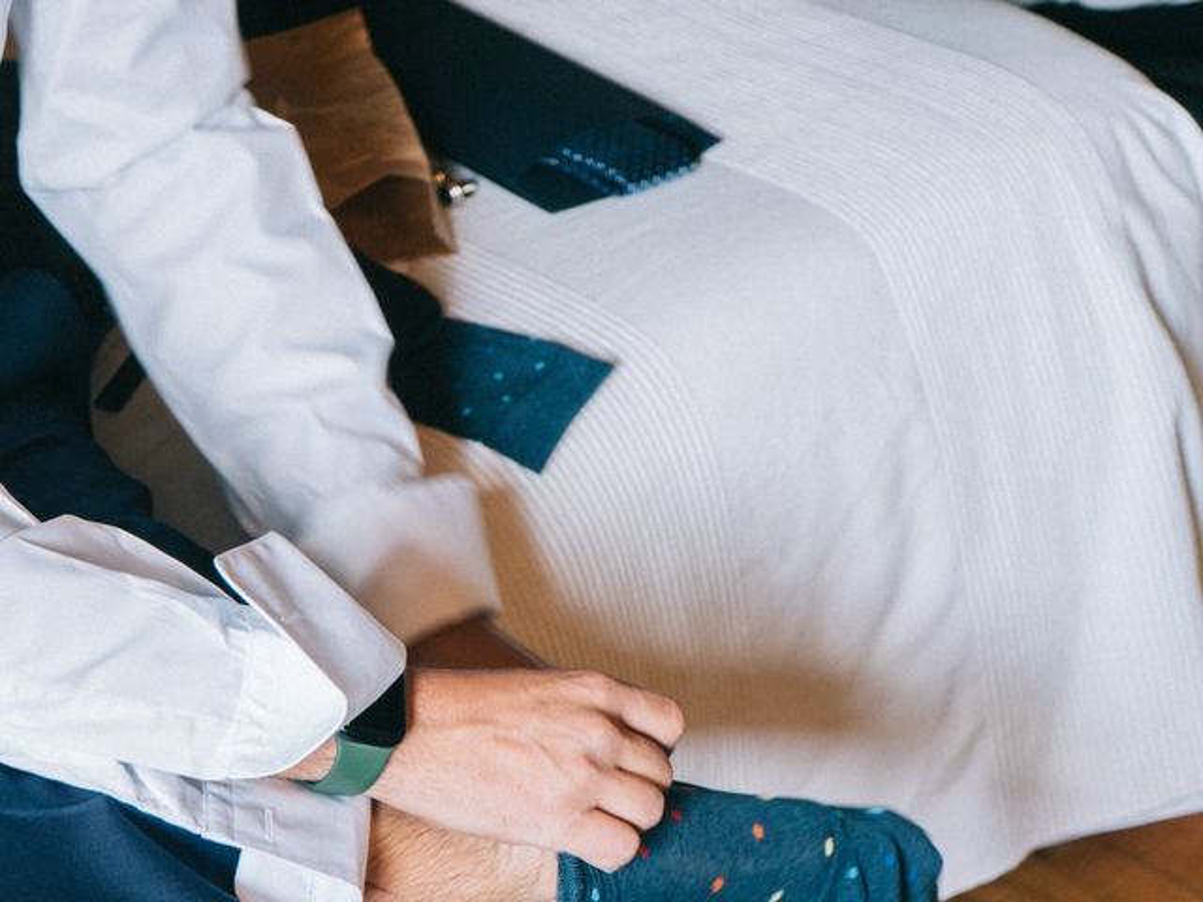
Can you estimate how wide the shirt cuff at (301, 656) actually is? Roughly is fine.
My estimate is 83 mm.
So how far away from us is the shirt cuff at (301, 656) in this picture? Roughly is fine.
I'd estimate 982 mm.
